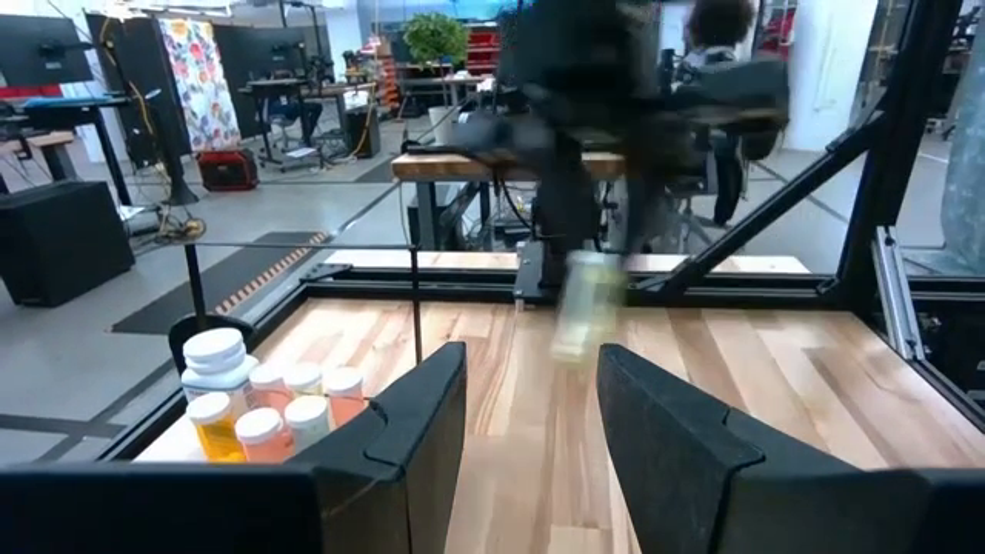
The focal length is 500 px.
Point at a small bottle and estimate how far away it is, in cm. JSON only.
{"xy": [265, 439], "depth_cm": 30.8}
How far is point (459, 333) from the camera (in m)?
0.625
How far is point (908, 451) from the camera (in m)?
0.412
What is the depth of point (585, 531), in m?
0.360
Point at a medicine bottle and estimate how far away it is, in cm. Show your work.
Pixel: (305, 414)
Edges: (289, 427), (327, 415)
Size in the image = sqrt((327 - 289)**2 + (427 - 415)**2) = 40 px
Real size ~ 2.4 cm
Depth = focal length * real size / size in the image = 500 * 2.4 / 40 = 30.0 cm
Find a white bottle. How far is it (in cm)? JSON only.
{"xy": [220, 363], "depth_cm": 36.2}
